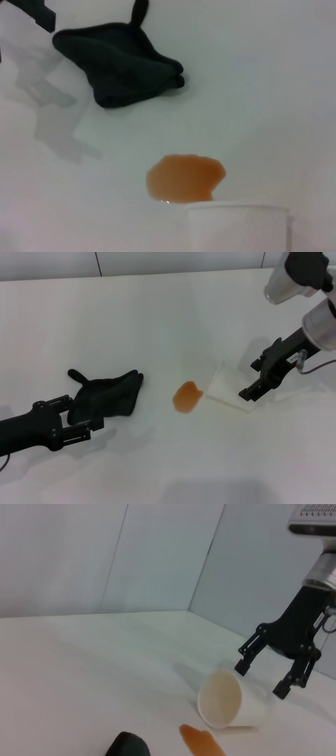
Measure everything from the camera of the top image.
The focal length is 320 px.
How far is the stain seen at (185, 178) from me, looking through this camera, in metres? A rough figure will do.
around 0.28 metres
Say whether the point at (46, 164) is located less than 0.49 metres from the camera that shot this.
yes
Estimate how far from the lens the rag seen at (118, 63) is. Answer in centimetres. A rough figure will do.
around 31 centimetres
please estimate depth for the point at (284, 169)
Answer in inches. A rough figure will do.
around 11 inches
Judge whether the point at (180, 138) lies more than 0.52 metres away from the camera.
no
